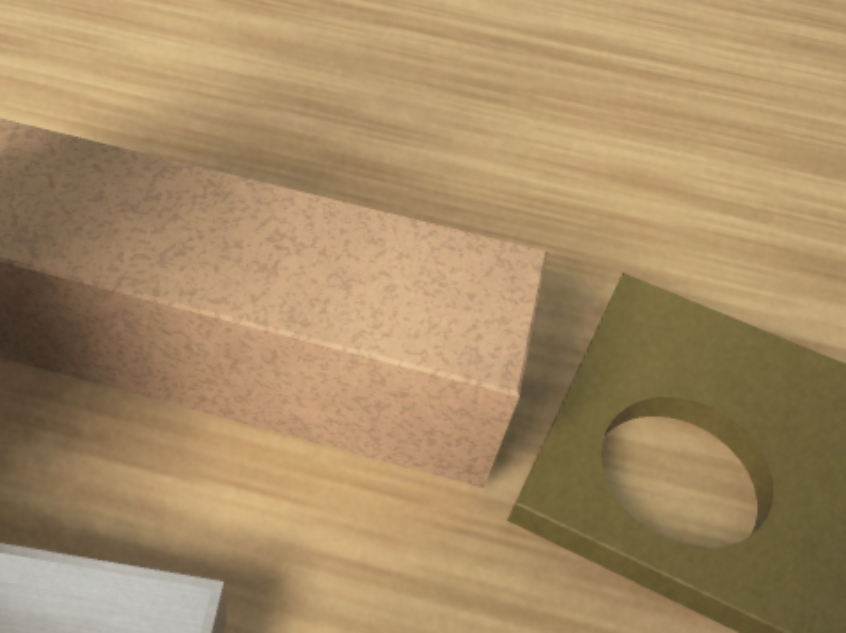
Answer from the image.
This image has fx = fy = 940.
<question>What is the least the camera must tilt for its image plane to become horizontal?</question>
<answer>40°</answer>
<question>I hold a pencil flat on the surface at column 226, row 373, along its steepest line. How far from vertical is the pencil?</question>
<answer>0°</answer>
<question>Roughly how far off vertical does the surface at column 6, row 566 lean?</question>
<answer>0°</answer>
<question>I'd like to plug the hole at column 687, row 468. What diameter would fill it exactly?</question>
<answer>44 millimetres</answer>
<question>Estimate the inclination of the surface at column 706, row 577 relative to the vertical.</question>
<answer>90°</answer>
